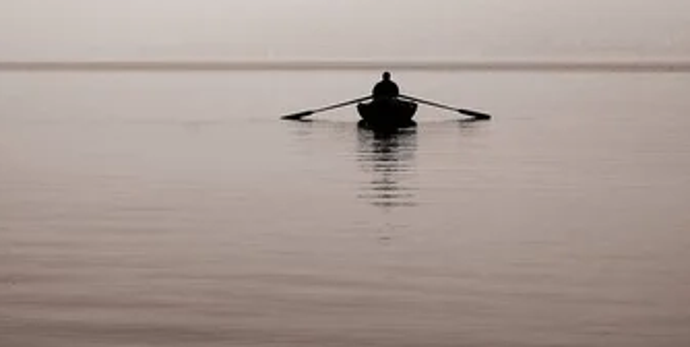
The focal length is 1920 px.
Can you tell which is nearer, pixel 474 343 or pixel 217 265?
pixel 474 343

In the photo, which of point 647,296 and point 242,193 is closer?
point 647,296

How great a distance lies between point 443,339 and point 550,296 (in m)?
4.01

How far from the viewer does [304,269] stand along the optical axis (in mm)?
27102

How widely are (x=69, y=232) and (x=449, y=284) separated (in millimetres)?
10166

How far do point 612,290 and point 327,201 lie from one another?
1617cm

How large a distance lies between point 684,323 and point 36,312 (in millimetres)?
7481

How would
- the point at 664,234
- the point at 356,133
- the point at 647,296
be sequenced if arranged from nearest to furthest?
the point at 647,296 < the point at 664,234 < the point at 356,133

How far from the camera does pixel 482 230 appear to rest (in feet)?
108

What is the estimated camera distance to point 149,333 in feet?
68.3

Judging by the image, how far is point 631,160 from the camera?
5602 cm

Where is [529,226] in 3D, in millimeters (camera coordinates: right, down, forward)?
(3277, 934, 34016)

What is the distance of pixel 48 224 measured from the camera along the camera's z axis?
34921mm

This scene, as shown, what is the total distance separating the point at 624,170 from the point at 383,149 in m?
12.3

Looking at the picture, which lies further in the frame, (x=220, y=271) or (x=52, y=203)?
(x=52, y=203)

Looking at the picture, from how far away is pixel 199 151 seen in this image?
204 ft

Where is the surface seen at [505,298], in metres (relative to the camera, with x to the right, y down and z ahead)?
(1.97, 1.54, 23.61)

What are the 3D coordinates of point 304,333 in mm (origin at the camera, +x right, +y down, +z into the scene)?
(-432, 1721, 20696)

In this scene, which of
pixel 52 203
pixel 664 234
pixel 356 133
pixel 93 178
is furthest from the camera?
pixel 356 133

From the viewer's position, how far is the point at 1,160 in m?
57.1

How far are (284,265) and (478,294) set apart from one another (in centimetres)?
449

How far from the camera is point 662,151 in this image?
60.6m

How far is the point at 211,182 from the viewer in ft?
153
